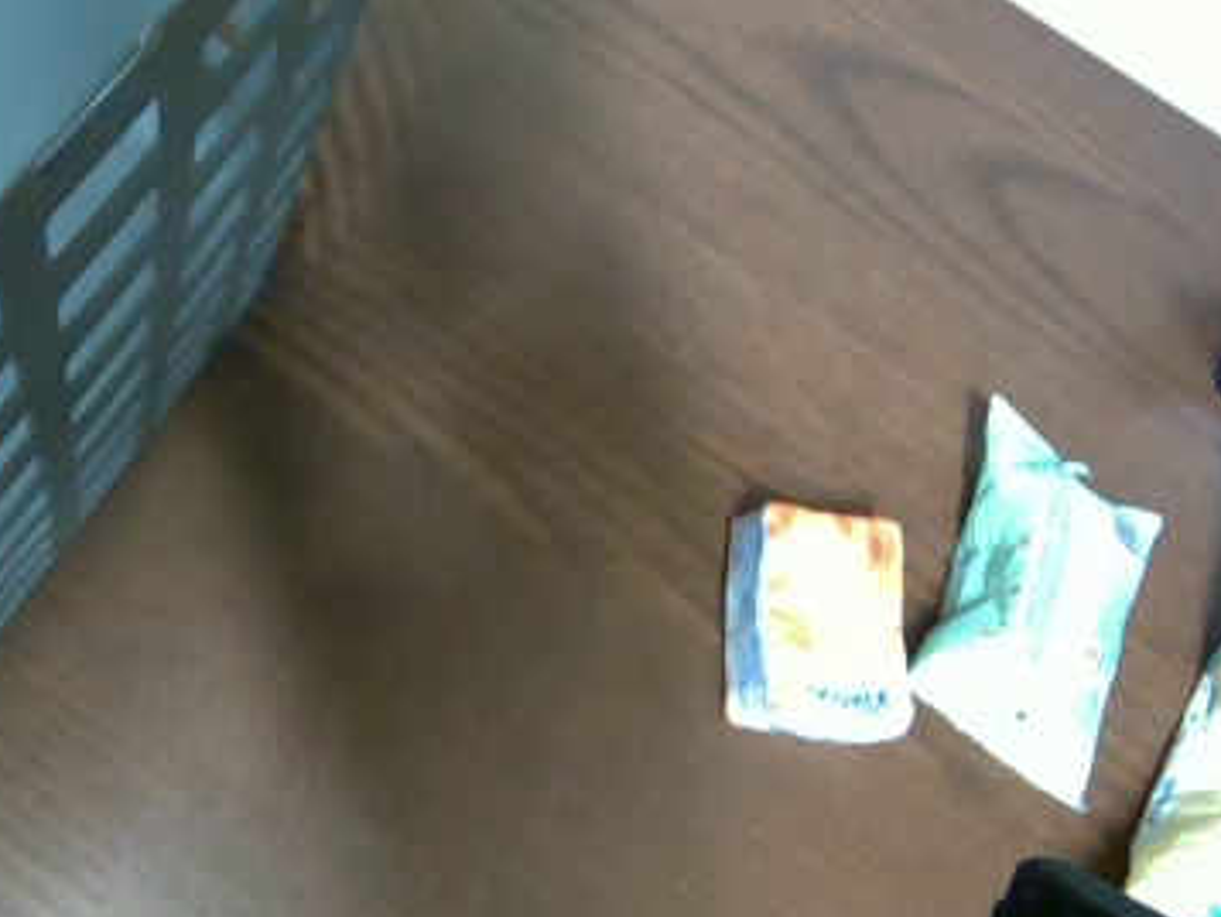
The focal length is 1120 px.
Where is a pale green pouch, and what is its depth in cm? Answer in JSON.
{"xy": [1014, 665], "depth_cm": 36.3}
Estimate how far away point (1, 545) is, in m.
0.229
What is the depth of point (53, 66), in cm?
8.9
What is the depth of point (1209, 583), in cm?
43.5
